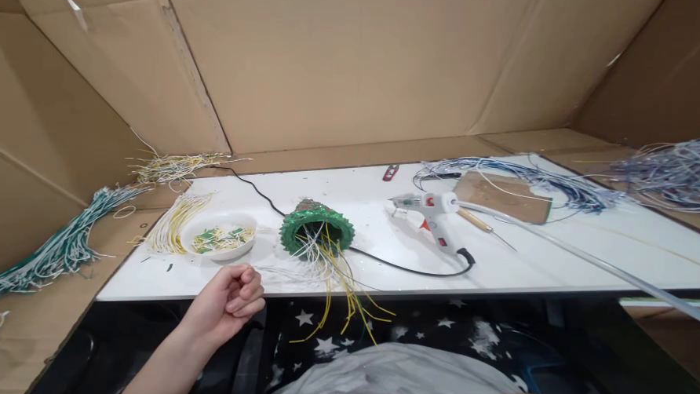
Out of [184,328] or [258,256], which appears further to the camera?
[258,256]

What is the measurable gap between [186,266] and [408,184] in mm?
464

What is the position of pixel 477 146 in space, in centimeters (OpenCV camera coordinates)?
(31.4, -16.8, 73.7)

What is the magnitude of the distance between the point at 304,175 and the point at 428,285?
0.411 meters

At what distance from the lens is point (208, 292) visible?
226mm

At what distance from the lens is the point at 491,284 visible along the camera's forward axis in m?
0.335

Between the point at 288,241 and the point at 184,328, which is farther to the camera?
the point at 288,241

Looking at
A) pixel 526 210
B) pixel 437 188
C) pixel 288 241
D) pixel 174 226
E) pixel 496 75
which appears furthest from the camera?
pixel 496 75

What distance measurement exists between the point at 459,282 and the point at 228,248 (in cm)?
31.2

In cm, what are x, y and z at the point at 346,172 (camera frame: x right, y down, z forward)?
(-1.3, -7.7, 61.4)

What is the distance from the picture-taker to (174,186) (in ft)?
1.752

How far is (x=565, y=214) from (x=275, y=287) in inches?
18.50

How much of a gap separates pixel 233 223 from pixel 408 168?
0.430 meters

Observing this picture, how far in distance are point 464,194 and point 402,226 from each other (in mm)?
153

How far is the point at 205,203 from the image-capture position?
0.471 meters

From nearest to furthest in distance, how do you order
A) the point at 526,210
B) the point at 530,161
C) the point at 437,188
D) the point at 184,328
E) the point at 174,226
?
the point at 184,328 < the point at 174,226 < the point at 526,210 < the point at 437,188 < the point at 530,161

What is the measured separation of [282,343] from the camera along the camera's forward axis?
15.35 inches

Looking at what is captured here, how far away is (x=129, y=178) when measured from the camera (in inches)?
21.30

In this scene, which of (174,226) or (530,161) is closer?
(174,226)

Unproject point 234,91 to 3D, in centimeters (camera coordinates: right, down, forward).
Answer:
(-29.0, -35.1, 59.8)

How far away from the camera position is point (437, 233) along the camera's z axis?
0.371 m

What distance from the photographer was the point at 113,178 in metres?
0.503

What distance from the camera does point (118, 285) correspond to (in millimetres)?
285
